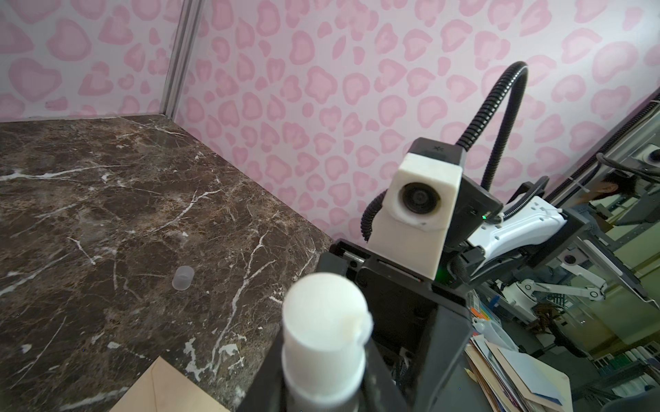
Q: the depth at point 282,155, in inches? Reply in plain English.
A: Point 282,155 sits about 28.0 in away.
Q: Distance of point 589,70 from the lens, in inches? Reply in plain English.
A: Around 19.5 in.
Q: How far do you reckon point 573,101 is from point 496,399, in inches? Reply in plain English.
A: Best guess: 25.8 in.
